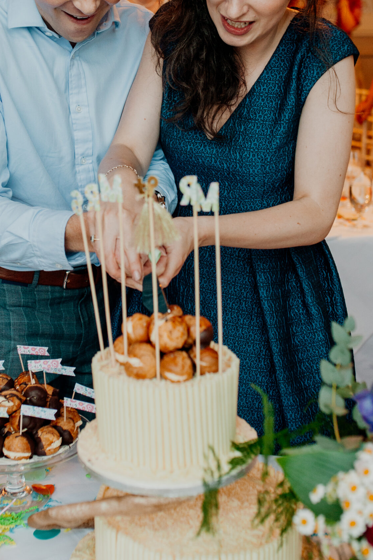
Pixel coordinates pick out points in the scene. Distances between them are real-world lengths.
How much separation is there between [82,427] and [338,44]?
0.93 metres

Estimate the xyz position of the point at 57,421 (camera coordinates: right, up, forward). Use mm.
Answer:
(-230, -250, 1343)

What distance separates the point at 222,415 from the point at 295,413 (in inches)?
25.9

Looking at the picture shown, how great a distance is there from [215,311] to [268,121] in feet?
1.37

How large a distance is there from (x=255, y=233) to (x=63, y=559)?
64cm

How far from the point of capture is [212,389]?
3.20 ft

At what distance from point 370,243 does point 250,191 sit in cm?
134

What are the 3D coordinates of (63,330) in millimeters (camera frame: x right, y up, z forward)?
(-280, -116, 1713)

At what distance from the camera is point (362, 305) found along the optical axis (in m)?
2.84

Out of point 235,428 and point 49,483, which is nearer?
point 235,428

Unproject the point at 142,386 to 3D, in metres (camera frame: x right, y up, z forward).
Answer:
(-0.06, -0.13, 0.96)

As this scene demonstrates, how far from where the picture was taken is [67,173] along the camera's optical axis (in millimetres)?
1688

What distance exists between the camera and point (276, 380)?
1.63 meters

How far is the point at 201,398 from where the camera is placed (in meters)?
0.97

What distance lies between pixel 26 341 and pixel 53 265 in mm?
307

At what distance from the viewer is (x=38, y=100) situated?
161 centimetres

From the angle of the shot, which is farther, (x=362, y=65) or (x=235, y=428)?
(x=362, y=65)

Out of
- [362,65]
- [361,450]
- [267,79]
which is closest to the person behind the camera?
[361,450]

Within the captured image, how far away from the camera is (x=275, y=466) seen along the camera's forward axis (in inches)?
52.3

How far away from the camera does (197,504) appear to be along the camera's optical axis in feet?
3.58

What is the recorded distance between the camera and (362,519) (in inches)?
32.8

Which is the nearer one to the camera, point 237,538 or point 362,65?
point 237,538

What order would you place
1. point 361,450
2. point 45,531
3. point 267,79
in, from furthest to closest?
point 267,79
point 45,531
point 361,450
